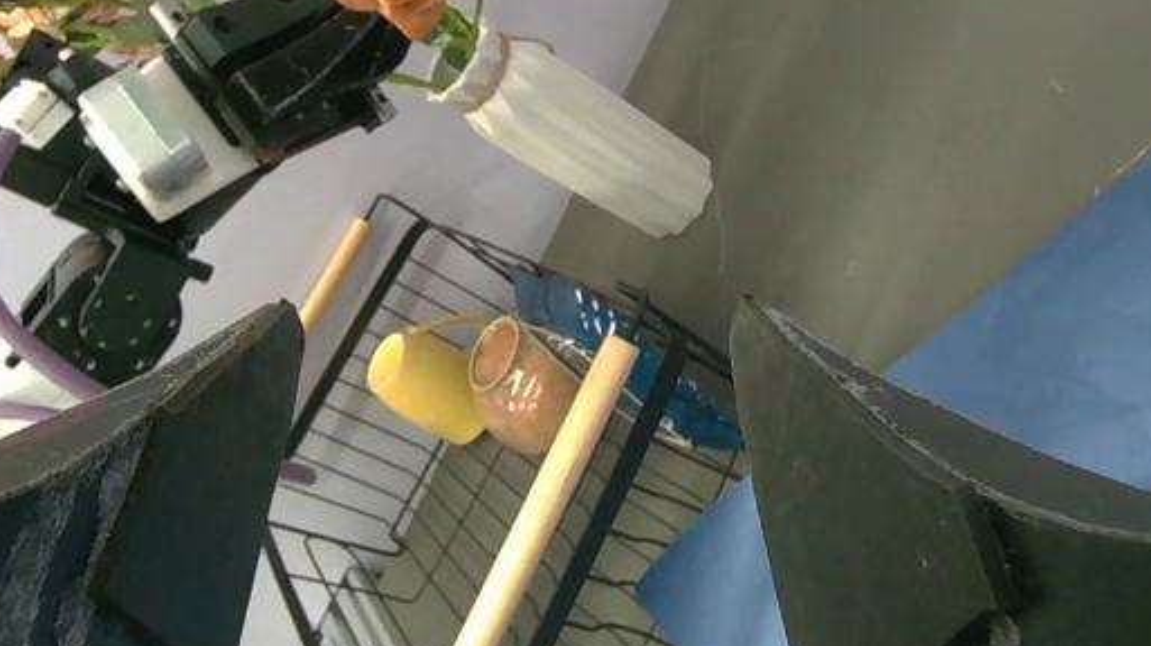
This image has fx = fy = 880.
Depth of the vase near (582,133) from the viewer, in centimetres? It may not be in the frame, in which case answer "None".
=> 65.0 centimetres
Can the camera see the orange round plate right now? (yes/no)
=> no
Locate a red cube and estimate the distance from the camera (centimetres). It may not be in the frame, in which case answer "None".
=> None
